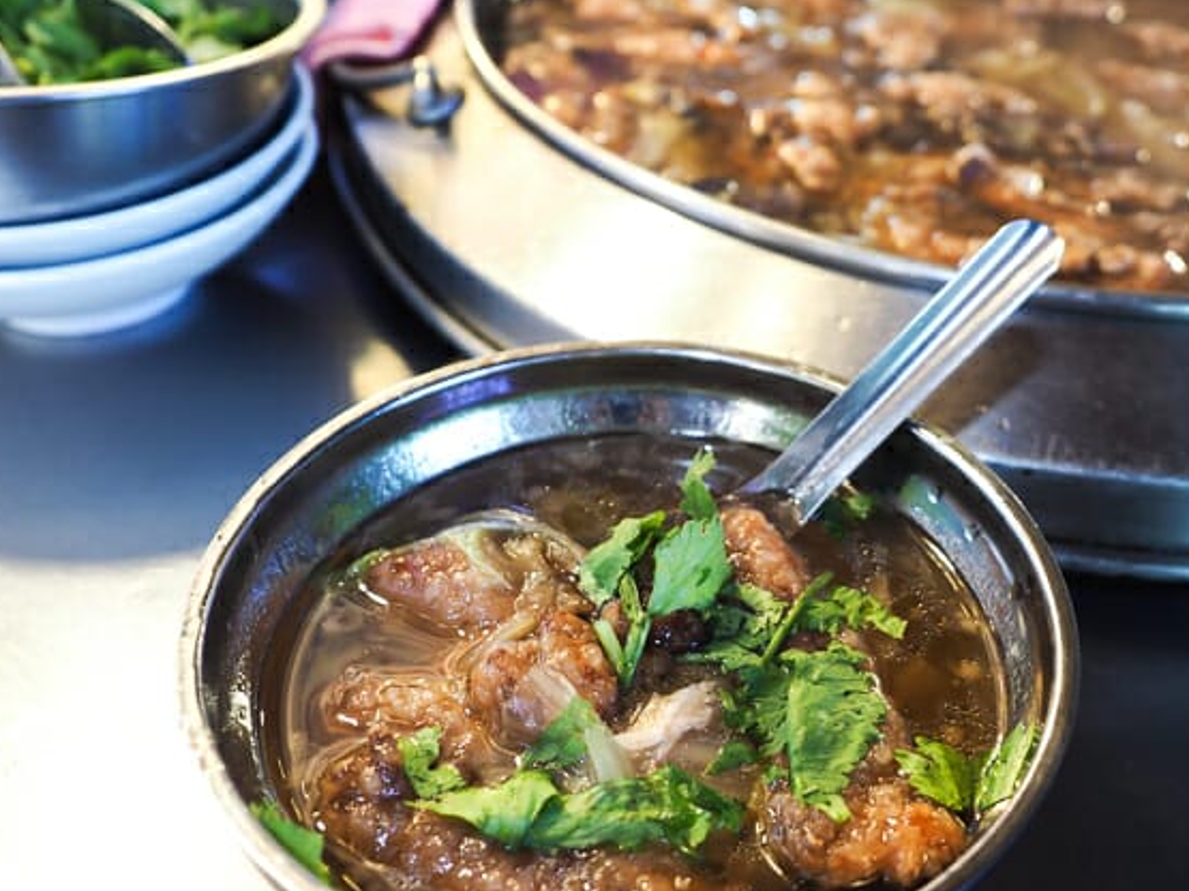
A ruler laid along the green leafy vegetable at pixel (596, 812) would read about 2 in.
The camera sees the green leafy vegetable at pixel (596, 812) at a depth of 14 in.
The range from the camera to the small metal bowl at pixel (543, 414) is 17 in.
